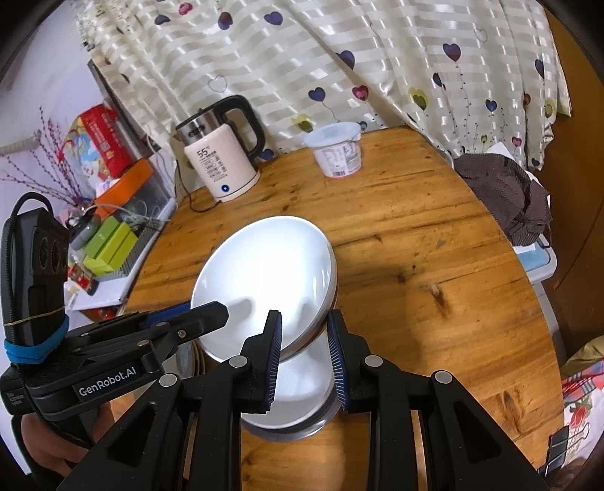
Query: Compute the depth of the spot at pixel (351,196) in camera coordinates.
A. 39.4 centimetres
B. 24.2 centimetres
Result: A.
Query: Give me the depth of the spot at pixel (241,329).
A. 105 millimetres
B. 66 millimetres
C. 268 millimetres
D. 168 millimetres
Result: D.
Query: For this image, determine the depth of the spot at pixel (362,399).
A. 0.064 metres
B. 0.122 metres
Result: A.
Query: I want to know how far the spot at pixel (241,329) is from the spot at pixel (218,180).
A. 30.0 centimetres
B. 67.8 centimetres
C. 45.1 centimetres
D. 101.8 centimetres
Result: C.
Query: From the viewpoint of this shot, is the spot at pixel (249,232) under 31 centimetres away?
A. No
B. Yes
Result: B.
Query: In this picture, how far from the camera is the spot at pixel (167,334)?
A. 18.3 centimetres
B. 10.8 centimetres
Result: B.
